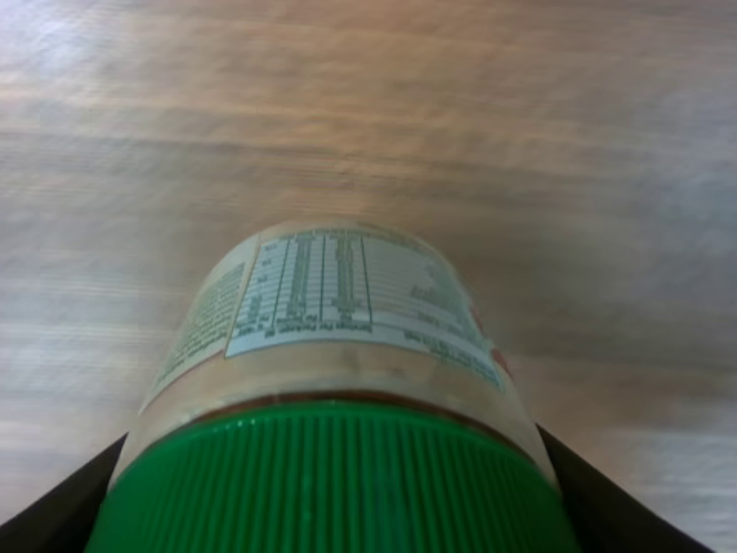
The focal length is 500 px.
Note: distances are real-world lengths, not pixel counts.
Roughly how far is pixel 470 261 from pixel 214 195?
104mm

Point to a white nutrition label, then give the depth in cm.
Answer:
(335, 292), 8.1 cm

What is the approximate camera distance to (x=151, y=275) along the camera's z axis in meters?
0.196

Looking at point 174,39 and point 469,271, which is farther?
point 469,271

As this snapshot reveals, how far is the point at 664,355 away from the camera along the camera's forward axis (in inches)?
8.84

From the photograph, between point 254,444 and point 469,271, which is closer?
point 254,444

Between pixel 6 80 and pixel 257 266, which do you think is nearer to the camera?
pixel 257 266

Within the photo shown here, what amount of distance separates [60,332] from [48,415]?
46mm

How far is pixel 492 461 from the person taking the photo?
6.3cm

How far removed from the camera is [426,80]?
6.92 inches

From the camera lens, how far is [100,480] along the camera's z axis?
0.069m

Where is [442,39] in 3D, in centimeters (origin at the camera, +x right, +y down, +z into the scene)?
(2.5, -8.1, 17.1)

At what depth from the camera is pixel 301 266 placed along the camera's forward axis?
0.089m

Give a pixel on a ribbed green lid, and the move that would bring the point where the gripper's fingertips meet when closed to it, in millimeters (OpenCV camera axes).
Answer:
[335, 484], offset (4, -11, -41)

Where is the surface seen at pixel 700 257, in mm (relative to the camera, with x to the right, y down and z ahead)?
(133, -8, 208)

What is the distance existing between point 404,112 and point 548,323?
106 millimetres

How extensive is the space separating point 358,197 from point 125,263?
9.7 centimetres

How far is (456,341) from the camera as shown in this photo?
0.081m

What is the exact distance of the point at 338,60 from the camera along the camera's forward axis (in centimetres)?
17.1
